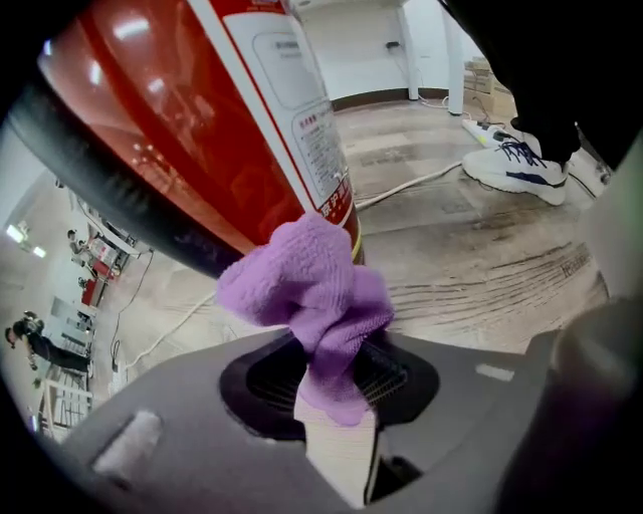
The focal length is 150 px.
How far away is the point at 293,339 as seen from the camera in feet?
0.241

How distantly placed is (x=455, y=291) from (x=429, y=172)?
0.259m

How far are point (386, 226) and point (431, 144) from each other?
360mm

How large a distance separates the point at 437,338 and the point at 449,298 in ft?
0.158

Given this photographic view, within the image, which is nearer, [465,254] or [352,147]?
[465,254]

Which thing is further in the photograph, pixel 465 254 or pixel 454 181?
pixel 454 181

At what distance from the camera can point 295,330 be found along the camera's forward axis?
76 millimetres

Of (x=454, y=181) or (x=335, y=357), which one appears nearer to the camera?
(x=335, y=357)

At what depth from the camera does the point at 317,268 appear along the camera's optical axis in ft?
0.226

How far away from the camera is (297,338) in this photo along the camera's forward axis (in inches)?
3.00

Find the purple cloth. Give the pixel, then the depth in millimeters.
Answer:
[307,296], 71 millimeters

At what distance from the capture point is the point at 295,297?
7.0cm

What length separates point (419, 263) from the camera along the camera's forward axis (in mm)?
176

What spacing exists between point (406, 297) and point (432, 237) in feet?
0.321

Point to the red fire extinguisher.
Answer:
(191, 132)

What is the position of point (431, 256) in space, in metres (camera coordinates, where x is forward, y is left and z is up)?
(0.175, -0.139, -0.002)

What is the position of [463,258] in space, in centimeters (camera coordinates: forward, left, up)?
(15.8, -18.1, -0.5)

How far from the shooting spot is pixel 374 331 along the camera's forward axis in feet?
0.262

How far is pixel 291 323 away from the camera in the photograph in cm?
7.7
